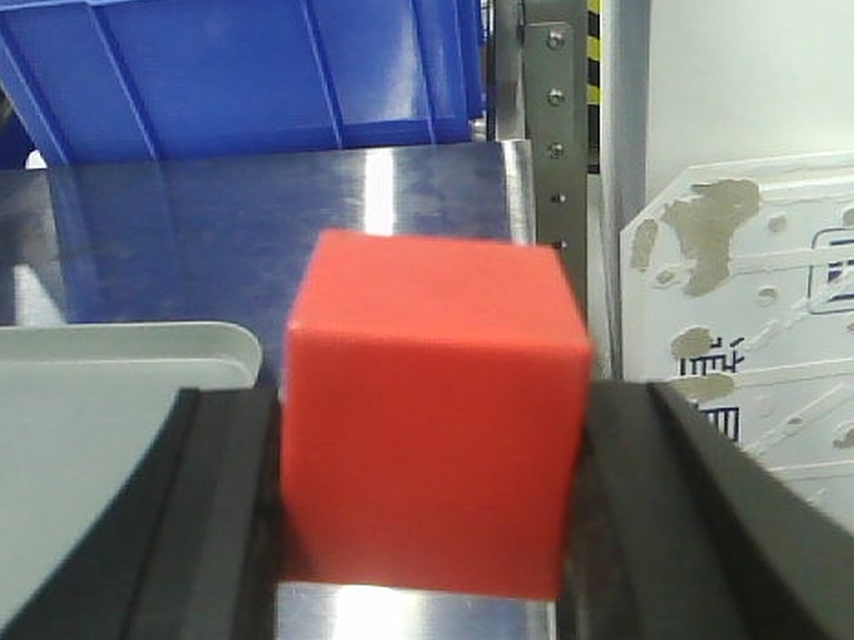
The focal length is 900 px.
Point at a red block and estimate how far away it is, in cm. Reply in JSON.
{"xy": [441, 352], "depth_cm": 9.2}
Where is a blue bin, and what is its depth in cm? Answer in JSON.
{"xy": [322, 30], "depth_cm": 56.7}
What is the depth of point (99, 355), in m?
0.440
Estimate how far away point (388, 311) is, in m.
0.096
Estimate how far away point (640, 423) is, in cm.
10.2
